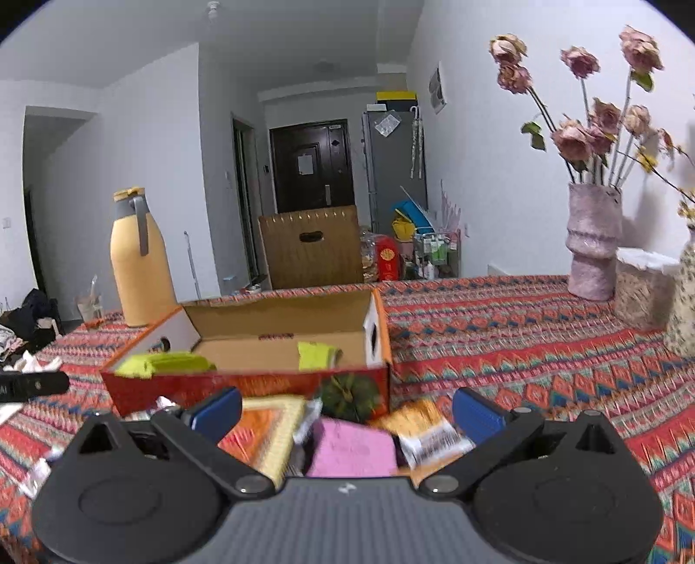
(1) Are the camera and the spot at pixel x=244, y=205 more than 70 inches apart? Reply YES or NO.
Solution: YES
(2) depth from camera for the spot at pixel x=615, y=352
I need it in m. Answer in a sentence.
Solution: Relative to the camera, the spot at pixel x=615, y=352 sits at a depth of 0.344 meters.
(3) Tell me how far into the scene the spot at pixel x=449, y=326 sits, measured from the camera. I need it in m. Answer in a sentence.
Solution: The distance between the lens and the spot at pixel x=449, y=326 is 0.496 meters.
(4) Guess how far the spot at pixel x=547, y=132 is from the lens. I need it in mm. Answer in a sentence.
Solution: Seen from the camera, the spot at pixel x=547, y=132 lies at a depth of 789 millimeters.
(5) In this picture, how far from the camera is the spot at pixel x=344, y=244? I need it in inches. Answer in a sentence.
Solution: Seen from the camera, the spot at pixel x=344, y=244 lies at a depth of 49.7 inches.
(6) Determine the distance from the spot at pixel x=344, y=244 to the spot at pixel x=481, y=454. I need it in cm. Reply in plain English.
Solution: Straight-line distance, the spot at pixel x=344, y=244 to the spot at pixel x=481, y=454: 123.7 centimeters.
